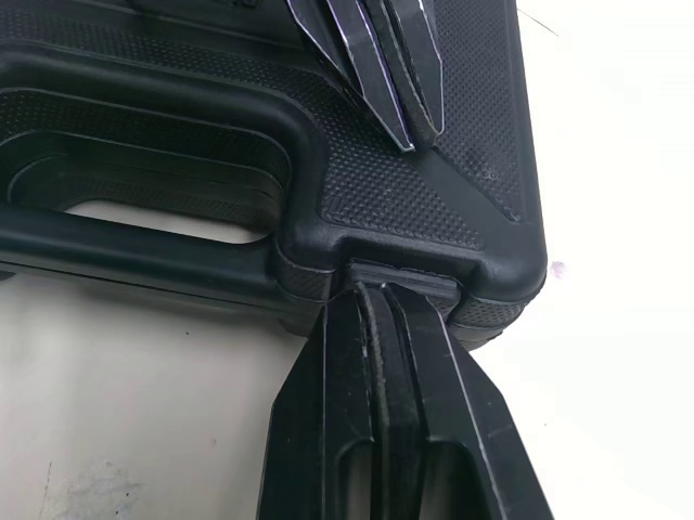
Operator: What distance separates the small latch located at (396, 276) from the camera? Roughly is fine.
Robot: The camera is 10 centimeters from the small latch located at (396, 276).
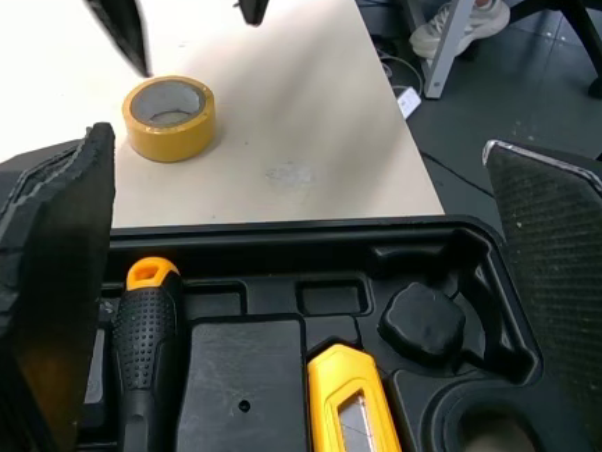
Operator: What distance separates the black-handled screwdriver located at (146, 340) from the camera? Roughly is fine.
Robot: The camera is 20 centimeters from the black-handled screwdriver located at (146, 340).
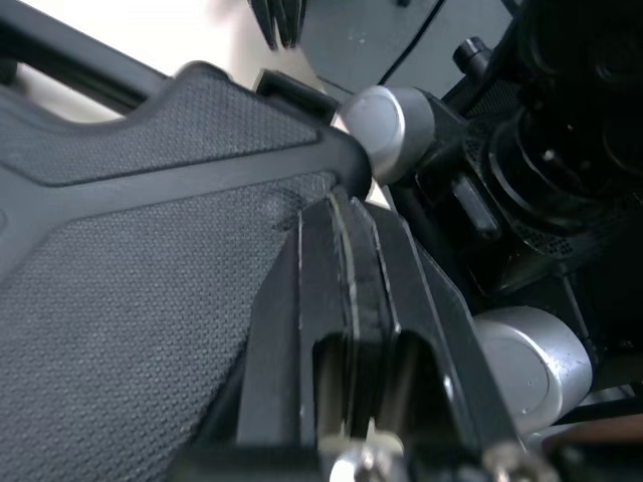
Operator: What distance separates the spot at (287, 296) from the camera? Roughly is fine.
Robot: The camera is 6 centimeters from the spot at (287, 296).
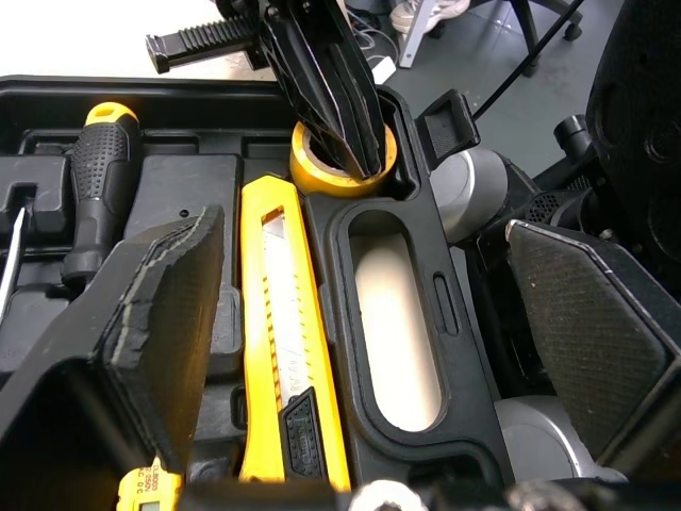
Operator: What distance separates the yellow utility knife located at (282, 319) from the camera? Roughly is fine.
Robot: The camera is 16 centimeters from the yellow utility knife located at (282, 319).
